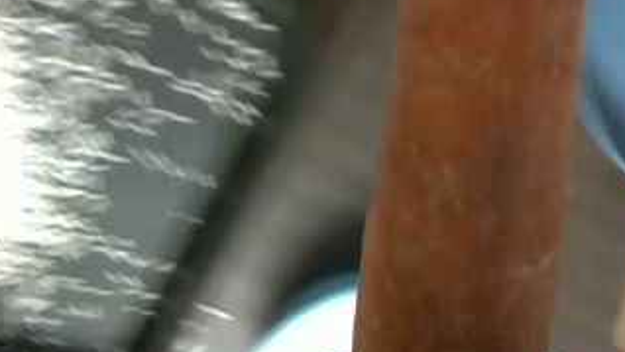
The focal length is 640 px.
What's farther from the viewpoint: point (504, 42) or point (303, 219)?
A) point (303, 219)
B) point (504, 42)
A)
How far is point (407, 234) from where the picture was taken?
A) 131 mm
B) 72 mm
B)
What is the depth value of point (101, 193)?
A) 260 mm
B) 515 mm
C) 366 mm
A)
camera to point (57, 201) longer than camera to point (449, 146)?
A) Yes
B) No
A)
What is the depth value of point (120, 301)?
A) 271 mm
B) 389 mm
A)
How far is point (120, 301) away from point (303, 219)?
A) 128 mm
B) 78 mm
B)
